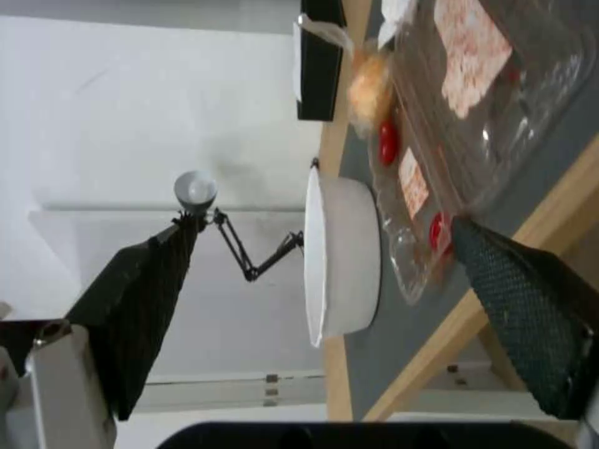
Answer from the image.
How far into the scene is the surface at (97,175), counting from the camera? around 110.4cm
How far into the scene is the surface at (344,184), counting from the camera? around 48.9cm
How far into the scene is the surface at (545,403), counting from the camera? around 7.8cm
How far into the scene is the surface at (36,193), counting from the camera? around 113.1cm
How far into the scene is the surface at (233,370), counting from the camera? around 139.2cm
